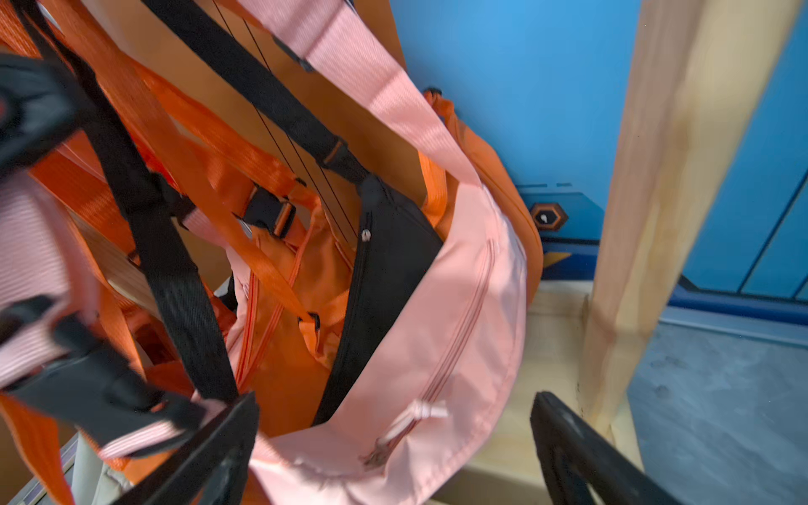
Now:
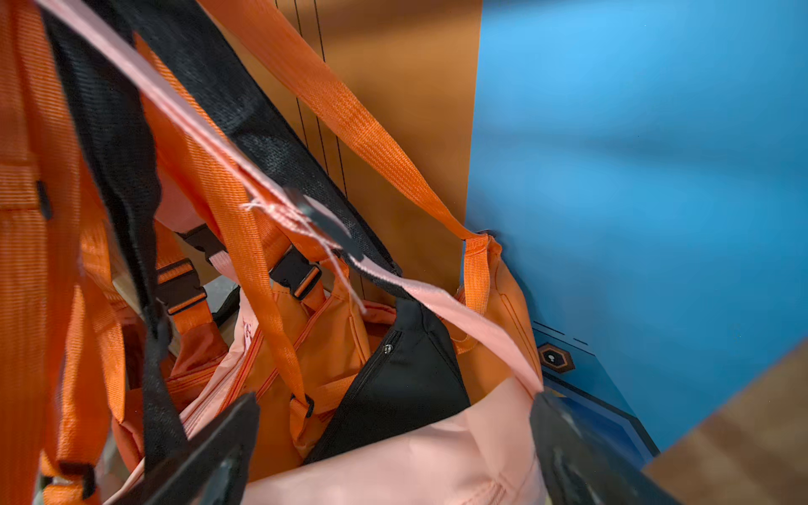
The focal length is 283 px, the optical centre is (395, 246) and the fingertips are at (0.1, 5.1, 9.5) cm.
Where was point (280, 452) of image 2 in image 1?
[303, 368]
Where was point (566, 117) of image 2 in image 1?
out of view
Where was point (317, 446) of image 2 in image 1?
[338, 355]
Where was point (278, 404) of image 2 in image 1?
[292, 334]
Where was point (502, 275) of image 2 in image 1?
[466, 134]
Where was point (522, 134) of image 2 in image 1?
out of view
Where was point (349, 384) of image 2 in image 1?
[348, 292]
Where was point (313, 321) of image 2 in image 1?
[300, 254]
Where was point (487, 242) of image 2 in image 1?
[432, 98]
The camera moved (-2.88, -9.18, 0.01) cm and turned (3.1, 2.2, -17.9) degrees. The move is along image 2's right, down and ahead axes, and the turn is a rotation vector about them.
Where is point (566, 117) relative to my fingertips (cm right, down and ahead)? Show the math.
Match in image 1: out of view, so can't triangulate
Depth ~ 23.8 cm
Right of the camera ~ 14.4 cm
Down from the camera ~ -10.1 cm
Offset = (right, down, depth) - fingertips = (14.4, -10.1, 23.8) - (0.1, 5.1, 9.5) = (14.3, -15.2, 14.3) cm
Is that point where the fingertips would close? no
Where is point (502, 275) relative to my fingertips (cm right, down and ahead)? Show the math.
Match in image 1: (466, 134)
Lens distortion: small, but non-square pixels can throw off triangulation
Depth ~ 31.1 cm
Right of the camera ~ 11.8 cm
Down from the camera ~ 2.9 cm
Offset = (right, down, depth) - fingertips = (11.8, 2.9, 31.1) - (0.1, 5.1, 9.5) = (11.7, -2.2, 21.6) cm
Is that point where the fingertips would close? no
